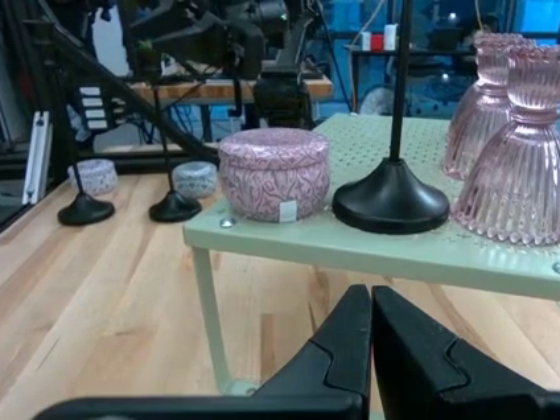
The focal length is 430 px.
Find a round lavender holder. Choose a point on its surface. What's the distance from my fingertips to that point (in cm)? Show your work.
Where the fingertips would meet: at (380, 311), depth ~ 10.9 cm
Round lavender holder: at (274, 159), depth ~ 21.7 cm
Forward = object depth - fingertip depth = 21.7 - 10.9 = 10.8 cm
Right of the fingertips ~ -4.3 cm
Down from the fingertips ~ -5.8 cm
Total distance = sqrt(forward**2 + right**2 + down**2) = sqrt(10.8**2 + (-4.3)**2 + (-5.8)**2) = 13.0 cm
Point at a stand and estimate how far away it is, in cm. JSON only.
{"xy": [387, 204], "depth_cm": 22.8}
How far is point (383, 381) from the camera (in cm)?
9.3
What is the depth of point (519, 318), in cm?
38.1
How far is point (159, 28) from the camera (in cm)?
46.9
